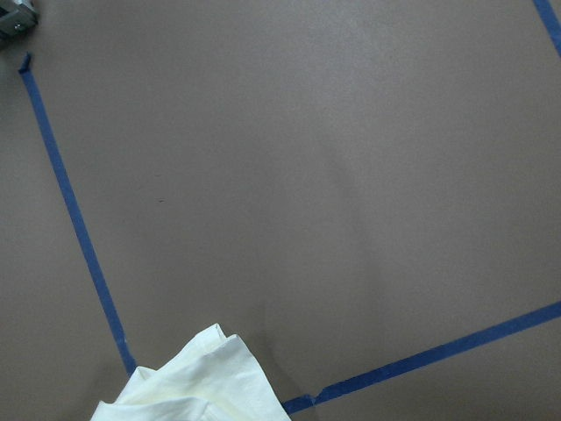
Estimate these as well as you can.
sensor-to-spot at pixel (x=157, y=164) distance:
0.333 meters
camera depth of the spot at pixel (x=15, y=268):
0.345 meters
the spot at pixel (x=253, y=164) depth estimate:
0.322 meters
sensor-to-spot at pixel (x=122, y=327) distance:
0.329 meters
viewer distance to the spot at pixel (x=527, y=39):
0.298 meters
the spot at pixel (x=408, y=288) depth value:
0.300 meters
